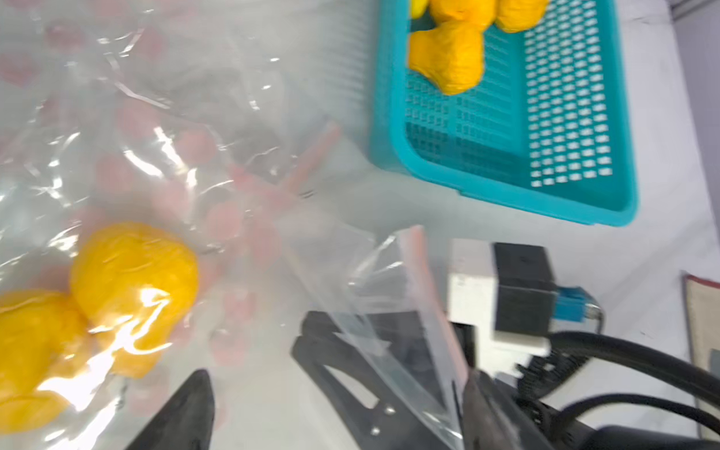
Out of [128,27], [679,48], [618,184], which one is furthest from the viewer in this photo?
[679,48]

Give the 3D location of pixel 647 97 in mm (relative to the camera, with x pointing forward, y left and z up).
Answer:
(583, -434, 183)

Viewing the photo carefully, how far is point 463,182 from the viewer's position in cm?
27.7

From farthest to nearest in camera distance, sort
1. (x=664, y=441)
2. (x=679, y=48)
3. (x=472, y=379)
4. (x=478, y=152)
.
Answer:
(x=679, y=48)
(x=478, y=152)
(x=664, y=441)
(x=472, y=379)

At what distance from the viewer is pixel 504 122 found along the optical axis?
44.8 centimetres

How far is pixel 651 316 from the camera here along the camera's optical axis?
20.09 inches

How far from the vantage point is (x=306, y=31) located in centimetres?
35.3

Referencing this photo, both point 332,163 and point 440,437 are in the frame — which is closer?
point 440,437

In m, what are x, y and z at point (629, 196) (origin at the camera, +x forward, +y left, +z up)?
(0.362, -0.245, 0.026)

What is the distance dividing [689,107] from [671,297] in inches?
12.27

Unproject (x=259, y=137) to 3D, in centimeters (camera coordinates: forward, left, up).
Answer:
(32.4, 8.7, 7.1)

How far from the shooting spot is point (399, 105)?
264 millimetres

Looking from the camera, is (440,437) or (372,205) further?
(372,205)

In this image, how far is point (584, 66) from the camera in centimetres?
41.1

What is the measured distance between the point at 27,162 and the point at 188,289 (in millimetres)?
141

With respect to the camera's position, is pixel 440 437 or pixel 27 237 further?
pixel 27 237

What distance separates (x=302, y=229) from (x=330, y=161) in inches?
2.51

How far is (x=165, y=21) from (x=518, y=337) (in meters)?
0.332

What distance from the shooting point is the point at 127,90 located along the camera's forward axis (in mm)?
284

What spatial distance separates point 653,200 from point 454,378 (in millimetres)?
505

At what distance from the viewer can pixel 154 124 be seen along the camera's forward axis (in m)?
0.290

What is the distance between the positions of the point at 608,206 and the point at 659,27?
1.532 ft

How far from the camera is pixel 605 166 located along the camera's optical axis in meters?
0.385
